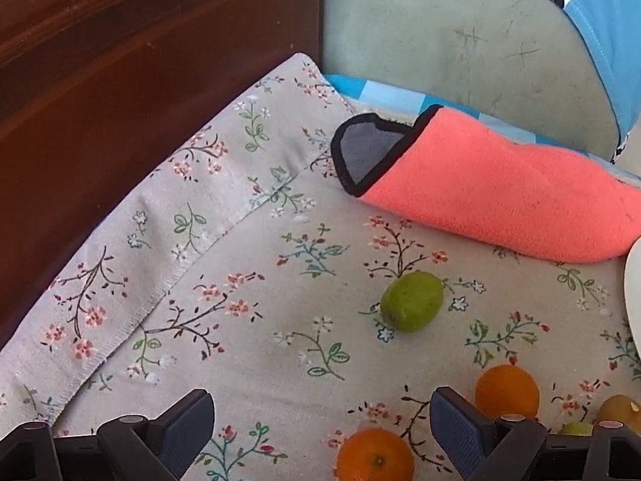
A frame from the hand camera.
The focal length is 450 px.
**Quick check: width of the green fruit at x=412, y=302 (meters)? Round it. Just the number.**
0.03

**If I'm looking through this camera, how far away is the pink towel (meters)? Round it. Just the number.**
0.28

**Camera distance of the orange at x=375, y=460 (meters)? Round it. Just the number.**
0.17

